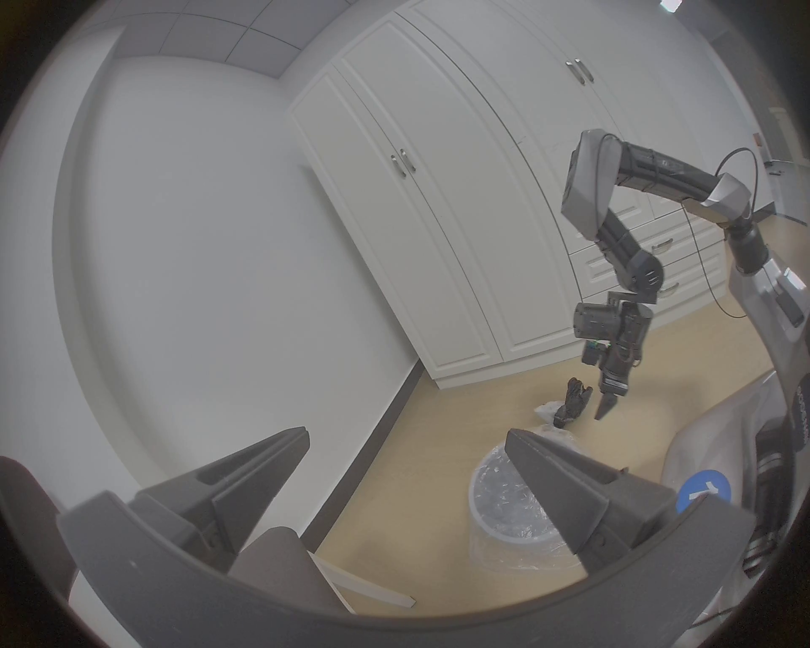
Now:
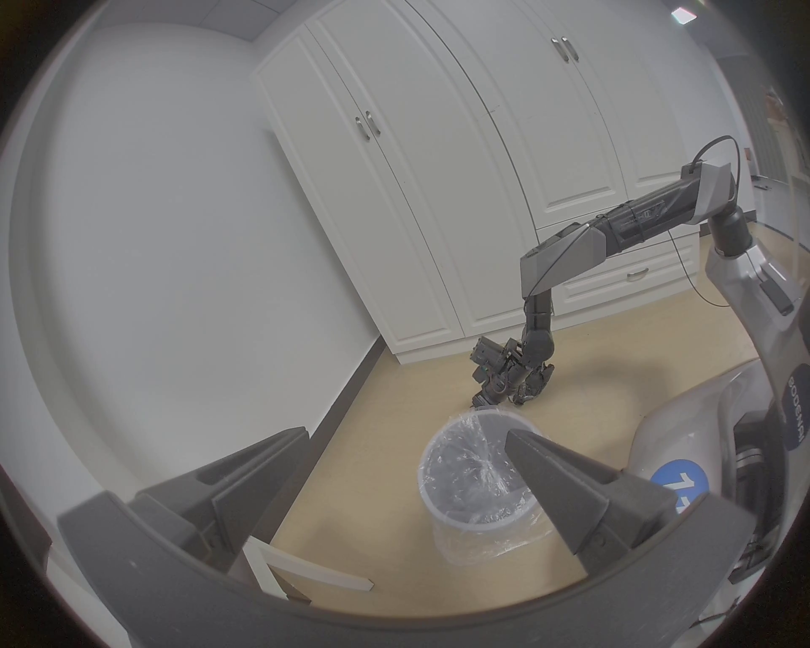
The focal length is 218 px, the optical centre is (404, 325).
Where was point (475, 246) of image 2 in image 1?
[511, 274]
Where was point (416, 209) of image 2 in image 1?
[454, 241]
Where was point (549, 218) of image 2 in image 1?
[581, 243]
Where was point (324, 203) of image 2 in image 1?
[365, 237]
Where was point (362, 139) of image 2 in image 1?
[398, 176]
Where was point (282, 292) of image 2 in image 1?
[328, 321]
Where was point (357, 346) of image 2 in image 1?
[397, 370]
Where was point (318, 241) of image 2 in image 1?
[358, 272]
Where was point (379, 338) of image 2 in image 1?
[417, 363]
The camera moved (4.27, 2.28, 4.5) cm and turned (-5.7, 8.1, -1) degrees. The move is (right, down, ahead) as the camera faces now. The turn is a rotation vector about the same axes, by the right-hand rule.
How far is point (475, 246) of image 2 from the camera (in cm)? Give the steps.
In image 1: (511, 274)
Lens distortion: too large to triangulate
Depth ≈ 77.4 cm
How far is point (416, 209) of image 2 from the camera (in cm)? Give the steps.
In image 1: (454, 241)
Lens distortion: too large to triangulate
Depth ≈ 76.3 cm
